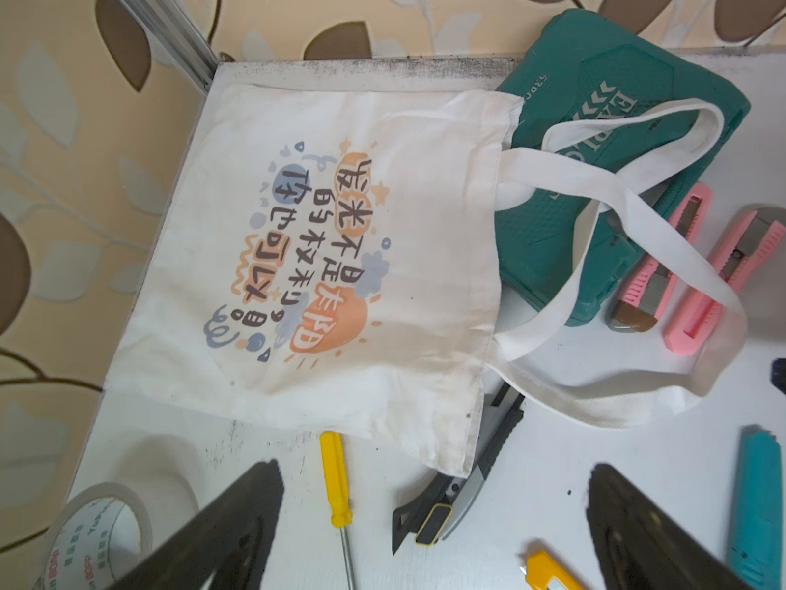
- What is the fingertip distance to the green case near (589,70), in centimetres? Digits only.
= 34.7
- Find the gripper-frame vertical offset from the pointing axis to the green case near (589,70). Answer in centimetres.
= 12.3 up
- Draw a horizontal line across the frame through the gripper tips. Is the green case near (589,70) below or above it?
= above
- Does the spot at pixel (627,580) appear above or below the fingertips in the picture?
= below
